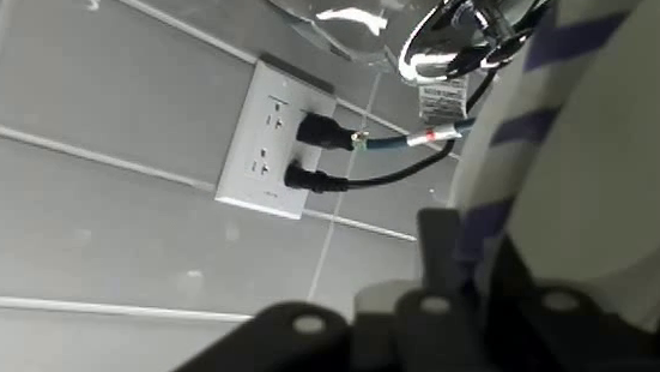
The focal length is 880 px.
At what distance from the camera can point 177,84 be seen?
61.4cm

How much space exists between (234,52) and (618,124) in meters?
0.499

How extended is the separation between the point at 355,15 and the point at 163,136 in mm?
179

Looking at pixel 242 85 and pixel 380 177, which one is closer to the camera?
pixel 242 85

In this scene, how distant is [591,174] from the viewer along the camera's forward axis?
0.582 feet

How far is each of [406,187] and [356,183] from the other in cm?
16.7

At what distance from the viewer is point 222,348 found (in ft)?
0.379

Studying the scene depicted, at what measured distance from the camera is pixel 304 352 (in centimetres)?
11.4

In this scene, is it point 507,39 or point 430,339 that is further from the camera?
point 507,39

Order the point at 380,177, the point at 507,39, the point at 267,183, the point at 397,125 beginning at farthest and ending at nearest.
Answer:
1. the point at 397,125
2. the point at 380,177
3. the point at 267,183
4. the point at 507,39

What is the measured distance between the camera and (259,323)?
0.121 meters

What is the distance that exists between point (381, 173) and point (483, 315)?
65.7 cm

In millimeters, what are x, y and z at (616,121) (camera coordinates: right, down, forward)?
(56, -13, 175)

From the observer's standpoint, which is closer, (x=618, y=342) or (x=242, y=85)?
(x=618, y=342)

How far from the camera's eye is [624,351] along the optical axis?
11.5cm

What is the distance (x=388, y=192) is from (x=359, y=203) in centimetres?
4.6

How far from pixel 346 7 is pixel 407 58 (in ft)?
0.153

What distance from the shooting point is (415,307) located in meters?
0.128

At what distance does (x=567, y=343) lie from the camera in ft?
0.389

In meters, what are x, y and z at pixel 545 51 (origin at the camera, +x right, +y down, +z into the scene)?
(0.031, -0.019, 0.126)

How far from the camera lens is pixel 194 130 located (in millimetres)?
640

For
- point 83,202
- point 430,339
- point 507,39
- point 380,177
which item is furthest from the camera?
point 380,177

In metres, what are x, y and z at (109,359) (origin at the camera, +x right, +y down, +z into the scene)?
(-0.160, 0.125, 0.637)
